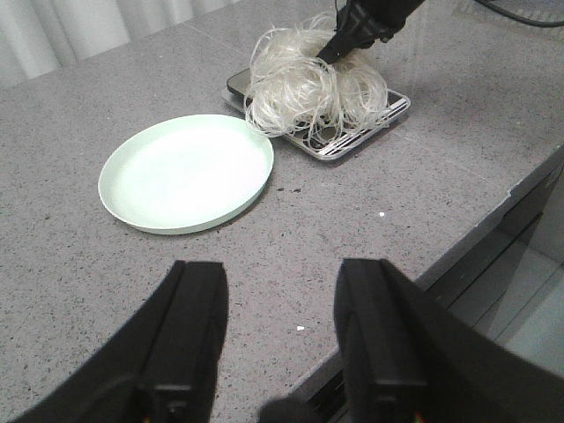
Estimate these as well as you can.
nearer the camera? the spot at pixel (151, 339) or the spot at pixel (136, 64)
the spot at pixel (151, 339)
Which has the larger depth value, the spot at pixel (335, 235) or the spot at pixel (22, 202)?
the spot at pixel (22, 202)
Tell me the distance between the spot at pixel (151, 339) and the spot at pixel (136, 64). (in meters)
0.68 m
How far is the spot at pixel (22, 202) away from the spot at pixel (335, 235)? (in meters)
0.34 m
Please report the distance between the lens and the spot at pixel (224, 323). (in meters)
0.11 m
Can you estimate how far the spot at pixel (248, 307) is from the spot at pixel (224, 323)? (in meters)
0.25 m
depth of the spot at pixel (220, 384)
(in meters)
0.30 m
